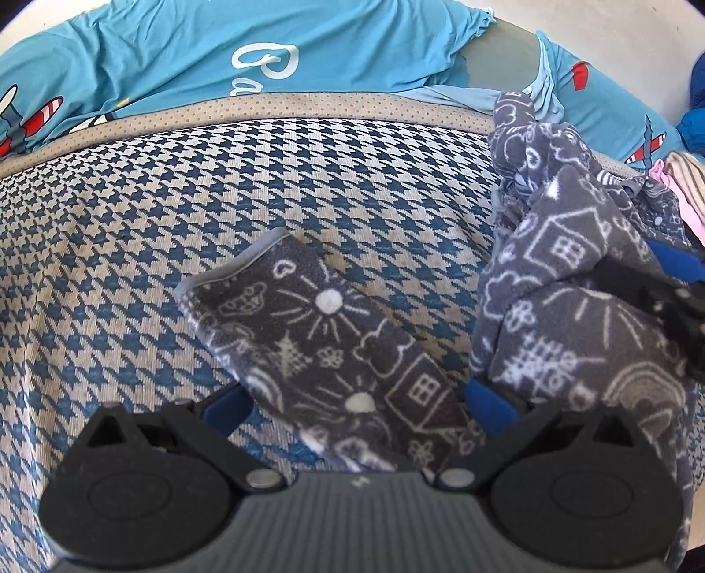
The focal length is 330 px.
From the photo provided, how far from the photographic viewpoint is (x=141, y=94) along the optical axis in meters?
0.257

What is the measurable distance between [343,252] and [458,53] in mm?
328

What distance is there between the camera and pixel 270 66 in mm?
288

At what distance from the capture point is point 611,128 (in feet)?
1.370

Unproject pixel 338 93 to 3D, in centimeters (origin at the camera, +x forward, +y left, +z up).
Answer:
(32.1, 2.5, 24.2)

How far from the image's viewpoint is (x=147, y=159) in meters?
0.245

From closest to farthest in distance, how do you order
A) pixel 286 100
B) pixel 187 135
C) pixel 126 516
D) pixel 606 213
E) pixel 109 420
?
pixel 126 516, pixel 109 420, pixel 606 213, pixel 187 135, pixel 286 100

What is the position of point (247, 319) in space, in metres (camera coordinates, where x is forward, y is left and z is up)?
(0.175, 0.062, -0.008)

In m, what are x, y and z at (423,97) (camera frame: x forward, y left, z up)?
(0.340, -0.077, 0.253)

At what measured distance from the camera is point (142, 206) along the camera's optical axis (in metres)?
0.217

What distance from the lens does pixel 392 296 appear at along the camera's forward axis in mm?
216

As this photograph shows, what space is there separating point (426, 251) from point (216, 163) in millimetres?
197

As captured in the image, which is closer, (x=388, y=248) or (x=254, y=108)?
(x=388, y=248)

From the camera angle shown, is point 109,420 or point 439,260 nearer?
point 109,420

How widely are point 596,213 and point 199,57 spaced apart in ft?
1.293

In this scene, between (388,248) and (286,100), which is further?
(286,100)

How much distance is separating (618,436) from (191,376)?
194 mm

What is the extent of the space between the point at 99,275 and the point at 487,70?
490mm

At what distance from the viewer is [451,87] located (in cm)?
34.2

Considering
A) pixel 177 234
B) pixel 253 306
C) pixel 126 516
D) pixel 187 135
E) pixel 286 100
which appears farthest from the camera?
pixel 286 100

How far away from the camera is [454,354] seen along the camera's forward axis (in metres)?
0.203

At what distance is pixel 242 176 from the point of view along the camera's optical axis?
24.9 centimetres

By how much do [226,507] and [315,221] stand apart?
0.212m
